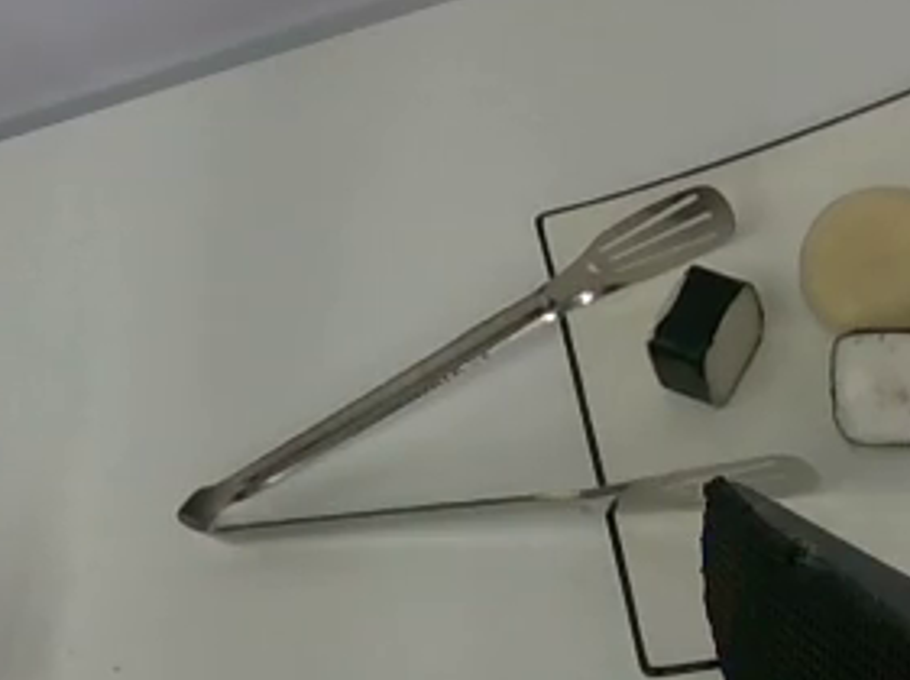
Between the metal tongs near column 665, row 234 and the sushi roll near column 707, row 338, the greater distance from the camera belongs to the metal tongs.
